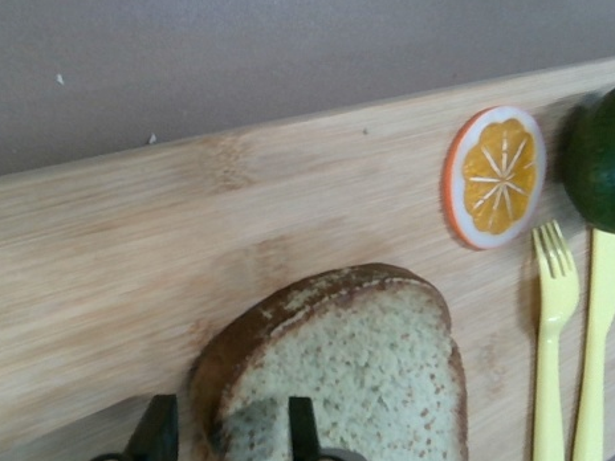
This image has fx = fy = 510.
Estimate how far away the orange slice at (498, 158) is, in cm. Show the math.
Physical size ≈ 5.7 cm
Opposite edges: (472, 245), (514, 108)
Apparent size = √((514 - 472)² + (245 - 108)²) = 143 px
Distance = focal length · physical size / apparent size = 510 · 5.7 / 143 = 20.3 cm
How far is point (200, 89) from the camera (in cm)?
16.3
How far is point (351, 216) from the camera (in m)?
0.183
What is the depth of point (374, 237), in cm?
18.9
